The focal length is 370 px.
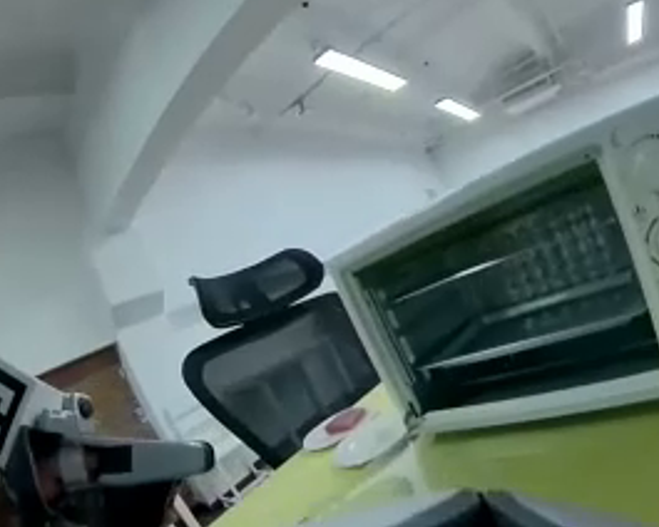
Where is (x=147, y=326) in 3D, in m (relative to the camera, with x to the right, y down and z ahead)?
(-1.384, 0.441, 2.923)

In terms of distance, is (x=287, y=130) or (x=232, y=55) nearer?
(x=232, y=55)

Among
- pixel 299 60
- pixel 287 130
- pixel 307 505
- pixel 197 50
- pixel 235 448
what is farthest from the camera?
pixel 287 130

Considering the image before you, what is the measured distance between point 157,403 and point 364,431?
2640mm

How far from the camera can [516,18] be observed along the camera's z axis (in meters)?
3.760

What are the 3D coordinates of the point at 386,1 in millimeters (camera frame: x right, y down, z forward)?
(350, -2457, 3219)

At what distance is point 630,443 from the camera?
22.3 cm

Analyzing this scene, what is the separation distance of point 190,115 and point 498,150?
16.527ft

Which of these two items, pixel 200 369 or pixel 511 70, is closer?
pixel 200 369

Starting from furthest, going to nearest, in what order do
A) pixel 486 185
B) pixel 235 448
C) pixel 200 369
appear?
1. pixel 235 448
2. pixel 200 369
3. pixel 486 185

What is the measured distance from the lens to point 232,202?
3.767m

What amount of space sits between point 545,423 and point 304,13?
12.137 ft

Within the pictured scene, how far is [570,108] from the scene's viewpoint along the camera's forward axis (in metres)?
4.779

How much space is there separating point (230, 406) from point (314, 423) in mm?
191

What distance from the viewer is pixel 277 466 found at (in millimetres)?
753

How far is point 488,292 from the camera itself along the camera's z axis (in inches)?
23.02

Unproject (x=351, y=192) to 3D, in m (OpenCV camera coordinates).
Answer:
(0.260, -0.900, 4.878)

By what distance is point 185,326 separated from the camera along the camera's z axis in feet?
10.204

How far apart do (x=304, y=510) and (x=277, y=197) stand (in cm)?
384.7

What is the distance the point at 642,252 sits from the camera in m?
0.232

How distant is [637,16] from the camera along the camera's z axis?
3.042m

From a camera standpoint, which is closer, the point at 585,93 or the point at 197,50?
the point at 197,50

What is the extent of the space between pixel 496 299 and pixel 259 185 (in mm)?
3697
